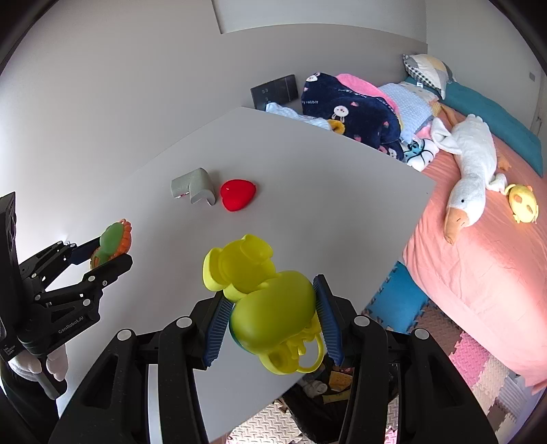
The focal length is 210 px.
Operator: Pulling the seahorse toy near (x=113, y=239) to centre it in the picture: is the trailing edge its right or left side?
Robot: left
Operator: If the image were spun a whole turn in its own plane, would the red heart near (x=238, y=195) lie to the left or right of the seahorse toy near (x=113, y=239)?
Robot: right
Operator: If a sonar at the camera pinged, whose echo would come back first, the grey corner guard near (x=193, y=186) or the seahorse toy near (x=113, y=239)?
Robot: the seahorse toy
